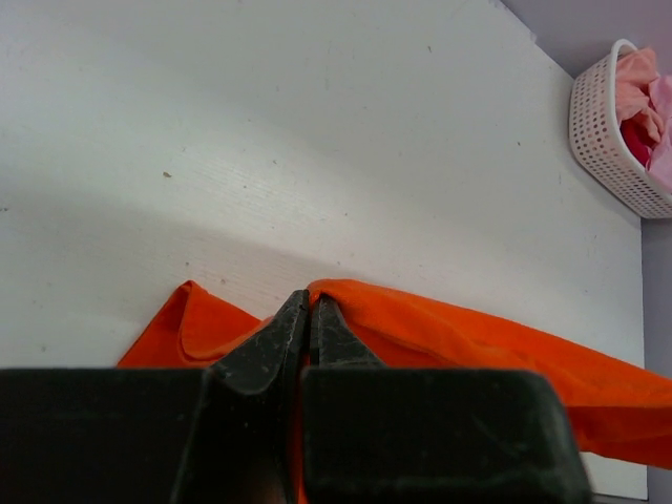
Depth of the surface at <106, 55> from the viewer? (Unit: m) roughly 0.350 m
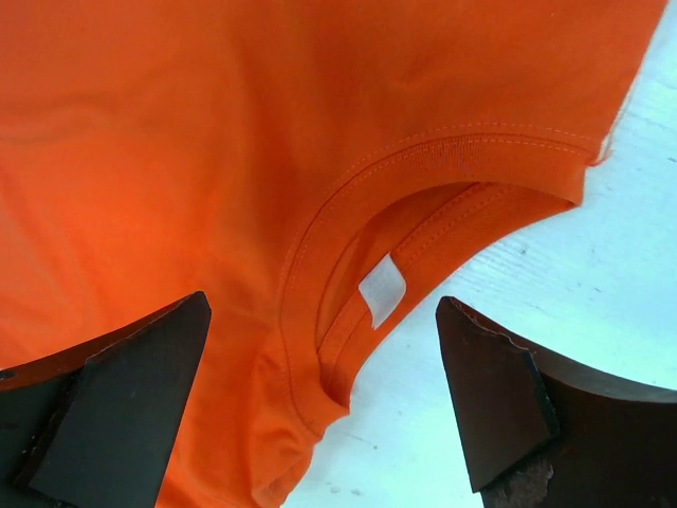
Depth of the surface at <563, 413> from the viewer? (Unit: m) roughly 0.070 m
